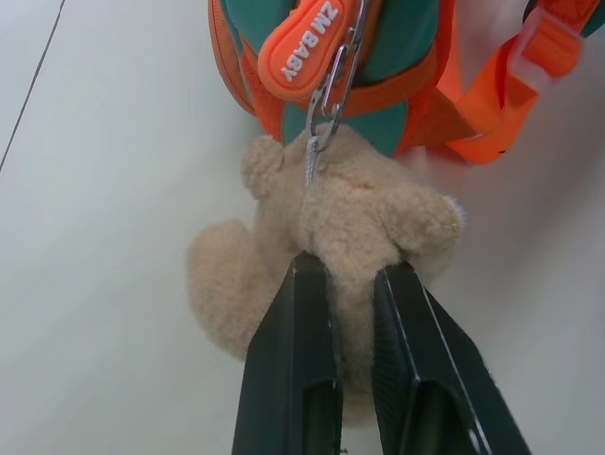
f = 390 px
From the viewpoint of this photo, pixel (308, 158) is 9.7 cm away.
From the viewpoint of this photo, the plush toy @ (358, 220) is 8.5 cm away.
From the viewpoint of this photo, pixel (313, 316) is 6.7 cm away.
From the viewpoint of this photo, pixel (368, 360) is 7.9 cm away.
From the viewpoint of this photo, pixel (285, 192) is 10.2 cm away.
